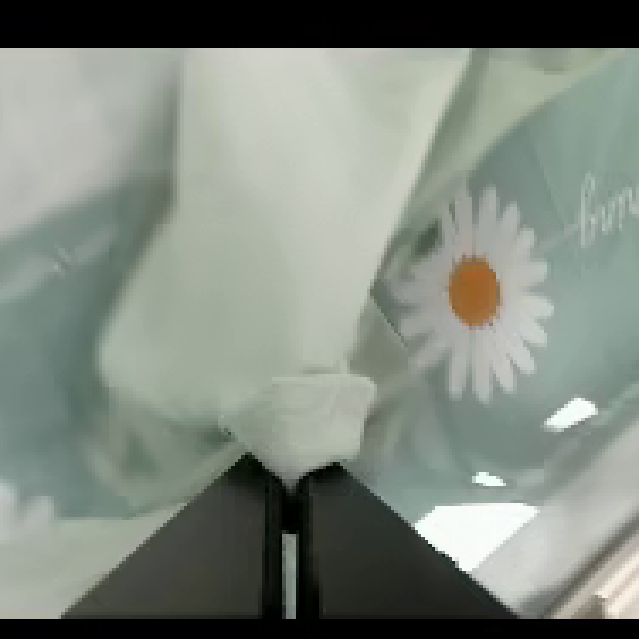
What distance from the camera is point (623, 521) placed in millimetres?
529

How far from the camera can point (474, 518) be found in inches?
18.42

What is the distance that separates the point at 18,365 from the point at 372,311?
18.6cm

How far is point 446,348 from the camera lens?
467 mm

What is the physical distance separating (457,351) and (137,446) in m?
0.20

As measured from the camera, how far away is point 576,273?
524 millimetres

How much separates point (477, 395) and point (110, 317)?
8.70 inches

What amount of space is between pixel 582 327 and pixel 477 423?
0.11m

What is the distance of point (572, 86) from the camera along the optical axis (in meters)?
0.53

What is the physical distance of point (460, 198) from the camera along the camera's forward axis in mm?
476

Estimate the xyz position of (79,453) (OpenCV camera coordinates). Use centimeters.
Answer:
(-10.6, 5.9, 35.7)

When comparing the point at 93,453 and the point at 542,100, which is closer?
the point at 93,453

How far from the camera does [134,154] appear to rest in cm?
37.0

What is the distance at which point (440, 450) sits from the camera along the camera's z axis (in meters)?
0.46

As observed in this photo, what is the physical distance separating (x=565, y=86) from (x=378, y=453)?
26.7 cm

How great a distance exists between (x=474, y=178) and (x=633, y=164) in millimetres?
144

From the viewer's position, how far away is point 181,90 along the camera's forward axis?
37.9 cm

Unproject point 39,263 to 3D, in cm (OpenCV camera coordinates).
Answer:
(-12.0, -2.4, 34.8)

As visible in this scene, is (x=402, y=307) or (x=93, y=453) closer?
(x=93, y=453)

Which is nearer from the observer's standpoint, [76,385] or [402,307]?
[76,385]

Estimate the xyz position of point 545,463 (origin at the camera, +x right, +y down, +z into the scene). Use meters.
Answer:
(0.138, 0.088, 0.499)
